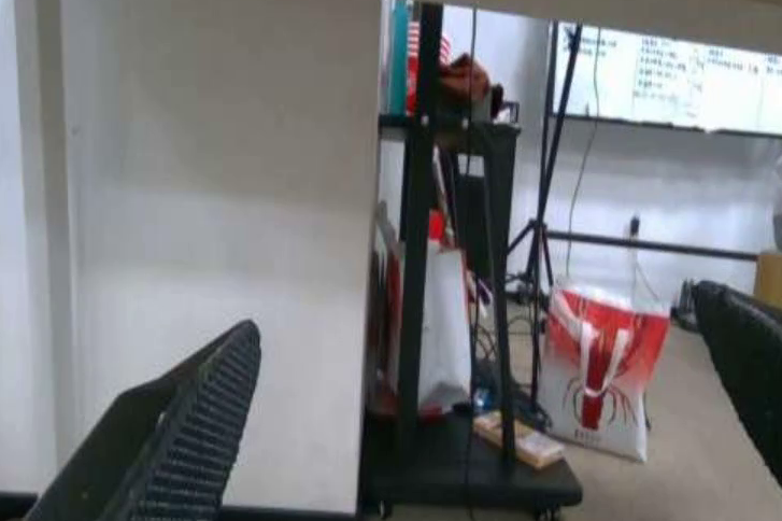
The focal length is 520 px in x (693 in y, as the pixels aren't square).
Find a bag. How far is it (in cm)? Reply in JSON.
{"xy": [602, 345], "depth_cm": 130.0}
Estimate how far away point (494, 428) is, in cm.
111.5
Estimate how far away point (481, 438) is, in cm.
110.4
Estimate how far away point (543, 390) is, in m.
1.379
